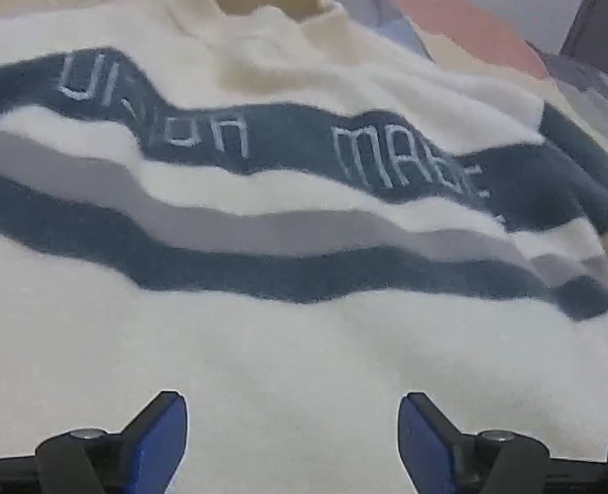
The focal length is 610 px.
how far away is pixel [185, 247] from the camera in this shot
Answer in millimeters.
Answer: 294 millimeters
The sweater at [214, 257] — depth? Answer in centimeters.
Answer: 29.5 centimeters
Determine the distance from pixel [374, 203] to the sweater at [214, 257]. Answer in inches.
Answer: 4.3 inches
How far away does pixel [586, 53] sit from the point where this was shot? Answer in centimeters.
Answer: 191.2 centimeters
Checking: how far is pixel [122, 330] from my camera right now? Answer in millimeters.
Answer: 242 millimeters
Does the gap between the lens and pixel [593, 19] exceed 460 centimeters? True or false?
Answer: False
